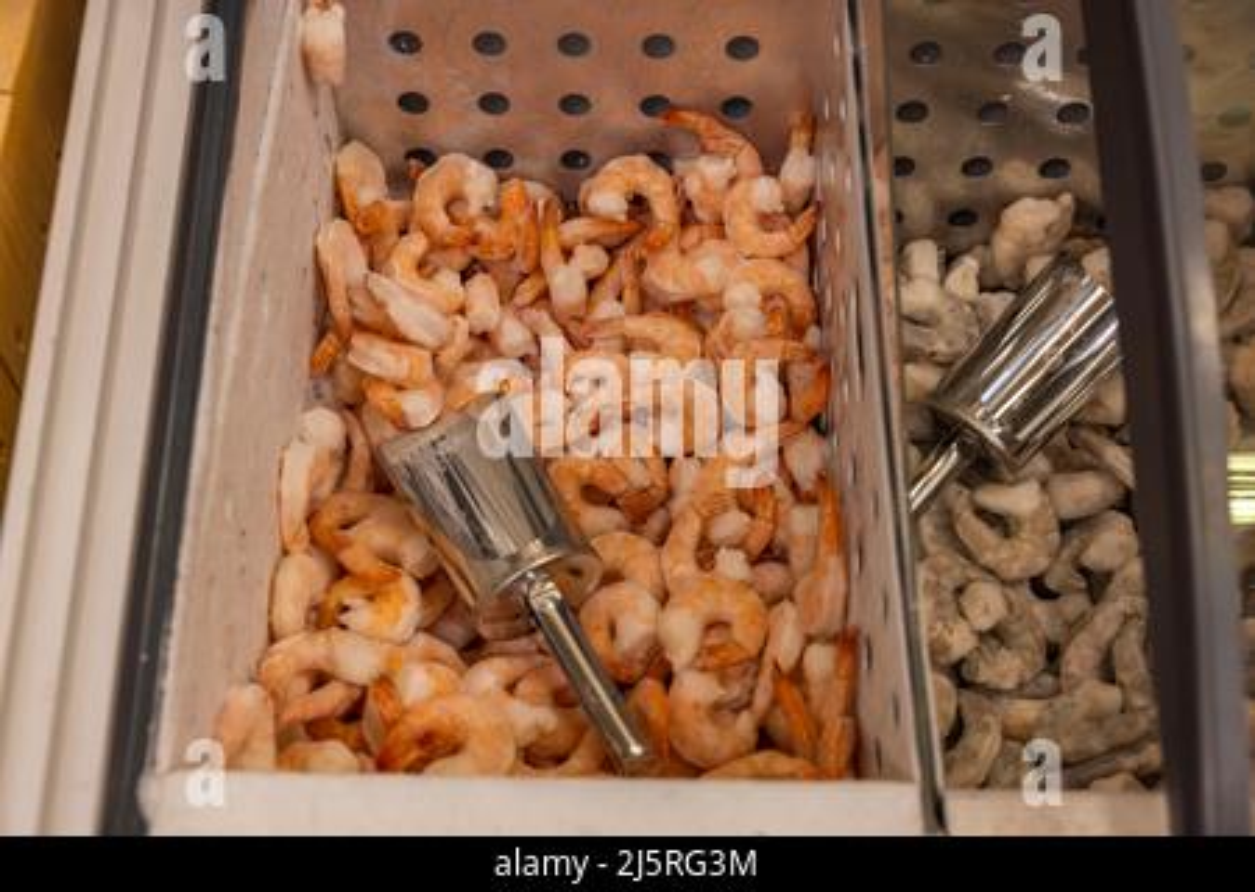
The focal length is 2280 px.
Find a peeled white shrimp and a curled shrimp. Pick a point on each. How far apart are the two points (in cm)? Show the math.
Peeled white shrimp: at (308, 472), depth ≈ 128.8 cm
Curled shrimp: at (826, 575), depth ≈ 124.1 cm
Offset across the image ≈ 29.4 cm
Depth offset = 128.8 - 124.1 = 4.7 cm
Distance = √(offset across the image² + depth offset²) = √(29.4² + 4.7²) = 29.8 cm
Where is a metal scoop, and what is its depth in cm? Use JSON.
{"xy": [511, 553], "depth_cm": 121.0}
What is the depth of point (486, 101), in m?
1.412
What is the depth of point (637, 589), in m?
1.259
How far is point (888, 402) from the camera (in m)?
1.165
